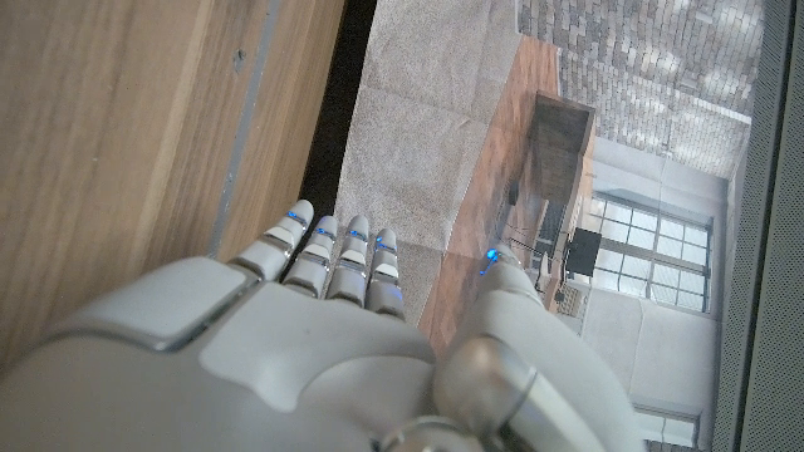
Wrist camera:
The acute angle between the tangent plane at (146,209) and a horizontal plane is 0 degrees.
